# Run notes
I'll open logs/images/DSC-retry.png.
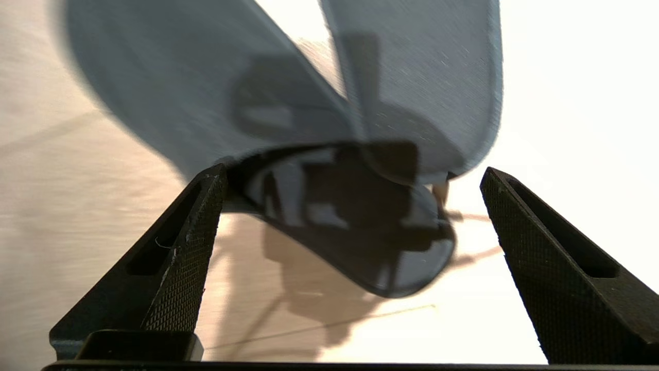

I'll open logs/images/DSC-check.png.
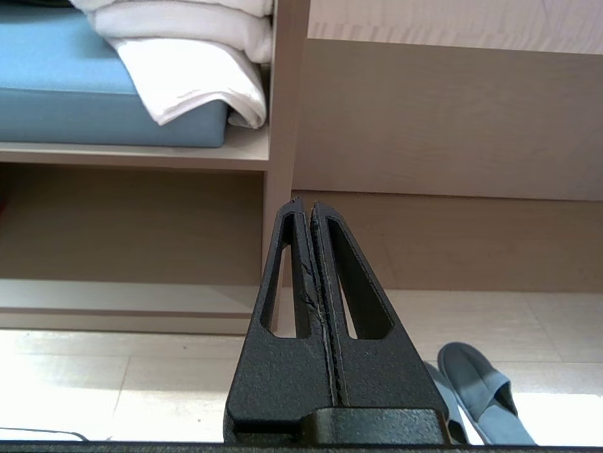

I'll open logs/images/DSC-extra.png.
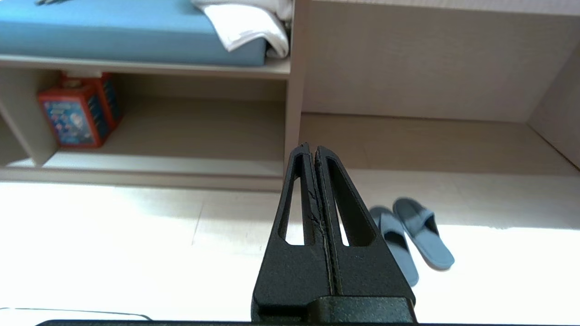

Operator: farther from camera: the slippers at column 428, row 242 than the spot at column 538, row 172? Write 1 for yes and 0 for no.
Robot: 0
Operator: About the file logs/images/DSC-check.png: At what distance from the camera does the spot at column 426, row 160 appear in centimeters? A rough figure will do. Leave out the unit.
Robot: 123
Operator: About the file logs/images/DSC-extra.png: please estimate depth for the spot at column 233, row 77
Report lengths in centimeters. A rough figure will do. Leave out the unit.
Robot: 77
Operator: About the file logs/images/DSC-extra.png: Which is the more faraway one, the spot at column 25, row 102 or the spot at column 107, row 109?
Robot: spot at column 107, row 109
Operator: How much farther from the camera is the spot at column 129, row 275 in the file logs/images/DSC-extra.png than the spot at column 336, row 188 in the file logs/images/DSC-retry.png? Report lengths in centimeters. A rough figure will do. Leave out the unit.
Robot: 56
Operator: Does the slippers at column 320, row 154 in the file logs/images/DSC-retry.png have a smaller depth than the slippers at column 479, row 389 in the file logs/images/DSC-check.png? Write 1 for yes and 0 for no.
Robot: 1
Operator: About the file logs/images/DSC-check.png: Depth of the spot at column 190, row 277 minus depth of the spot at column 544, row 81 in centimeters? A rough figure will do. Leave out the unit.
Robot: -23
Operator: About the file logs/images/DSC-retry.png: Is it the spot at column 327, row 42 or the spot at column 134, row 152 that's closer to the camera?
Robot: spot at column 327, row 42
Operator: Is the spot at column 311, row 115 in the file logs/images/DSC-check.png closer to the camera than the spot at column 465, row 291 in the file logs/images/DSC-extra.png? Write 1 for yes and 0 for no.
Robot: 0
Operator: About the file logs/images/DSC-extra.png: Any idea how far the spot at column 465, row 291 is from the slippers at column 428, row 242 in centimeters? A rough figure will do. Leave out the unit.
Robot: 15
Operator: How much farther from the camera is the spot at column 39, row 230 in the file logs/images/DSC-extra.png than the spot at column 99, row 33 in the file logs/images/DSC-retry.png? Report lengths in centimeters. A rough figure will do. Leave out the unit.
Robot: 66
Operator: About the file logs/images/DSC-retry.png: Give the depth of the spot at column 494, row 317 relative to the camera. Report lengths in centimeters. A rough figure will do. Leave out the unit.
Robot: 23
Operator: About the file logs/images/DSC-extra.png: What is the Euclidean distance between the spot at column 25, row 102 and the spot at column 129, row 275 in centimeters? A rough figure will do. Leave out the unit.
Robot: 61
